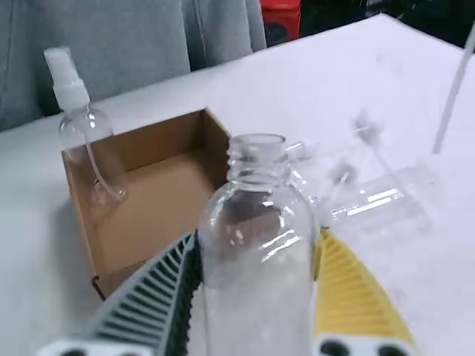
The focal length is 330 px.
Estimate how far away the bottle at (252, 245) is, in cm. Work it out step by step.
True span ≈ 3.8 cm
Endpoints: (200, 245), (311, 245)
Span in the image = 311 − 200 = 111 px
Distance = focal length × true span / span in the image = 330 × 3.8 / 111 = 11.3 cm
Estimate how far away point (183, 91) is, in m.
0.552
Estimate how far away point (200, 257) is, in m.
0.119
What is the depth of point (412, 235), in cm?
30.7
